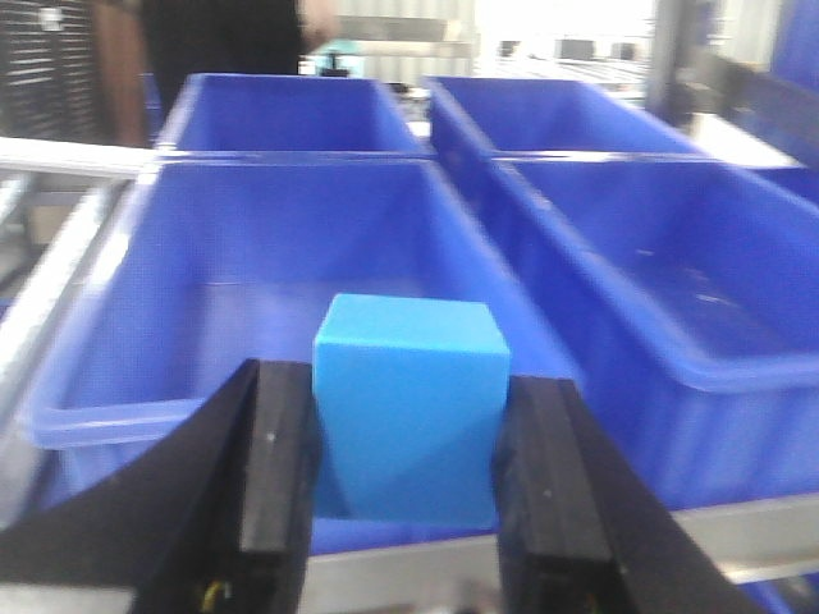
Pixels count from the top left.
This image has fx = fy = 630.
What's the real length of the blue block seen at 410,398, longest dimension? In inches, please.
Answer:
2.0
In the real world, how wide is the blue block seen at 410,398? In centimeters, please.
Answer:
3.3
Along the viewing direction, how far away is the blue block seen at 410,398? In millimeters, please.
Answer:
112
